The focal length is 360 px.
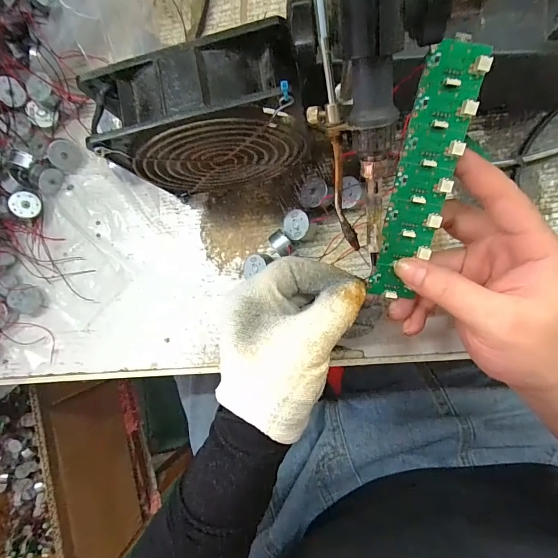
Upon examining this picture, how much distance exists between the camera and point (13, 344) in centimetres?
32.6

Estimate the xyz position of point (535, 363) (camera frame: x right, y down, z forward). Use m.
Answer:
(0.134, 0.044, 0.189)

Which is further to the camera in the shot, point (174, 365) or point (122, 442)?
point (122, 442)

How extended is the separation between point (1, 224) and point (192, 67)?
0.818 ft

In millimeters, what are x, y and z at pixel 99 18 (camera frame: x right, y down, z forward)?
(-136, -198, 274)

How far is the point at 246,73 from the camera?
19.7 centimetres

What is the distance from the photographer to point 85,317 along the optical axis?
1.058ft

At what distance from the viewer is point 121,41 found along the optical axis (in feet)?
0.929

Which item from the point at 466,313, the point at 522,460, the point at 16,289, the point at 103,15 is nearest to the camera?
the point at 466,313

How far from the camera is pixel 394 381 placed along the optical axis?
40.2 cm

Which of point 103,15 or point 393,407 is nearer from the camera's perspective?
point 103,15

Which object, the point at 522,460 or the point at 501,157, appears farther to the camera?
the point at 522,460

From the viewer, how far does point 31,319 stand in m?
0.329

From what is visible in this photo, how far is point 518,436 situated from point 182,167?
0.405 metres

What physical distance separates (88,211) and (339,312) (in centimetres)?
25.4

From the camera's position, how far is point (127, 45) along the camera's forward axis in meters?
0.285

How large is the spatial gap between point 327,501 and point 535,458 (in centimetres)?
21.5

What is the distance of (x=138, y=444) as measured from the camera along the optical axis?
2.183ft

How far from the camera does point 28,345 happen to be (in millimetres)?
324

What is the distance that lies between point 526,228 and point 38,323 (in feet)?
1.250

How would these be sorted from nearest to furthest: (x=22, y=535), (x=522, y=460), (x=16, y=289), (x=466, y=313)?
(x=466, y=313) < (x=16, y=289) < (x=522, y=460) < (x=22, y=535)

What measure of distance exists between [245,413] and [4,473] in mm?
663

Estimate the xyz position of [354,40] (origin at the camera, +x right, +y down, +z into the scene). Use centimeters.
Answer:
(3.1, -9.9, 15.0)
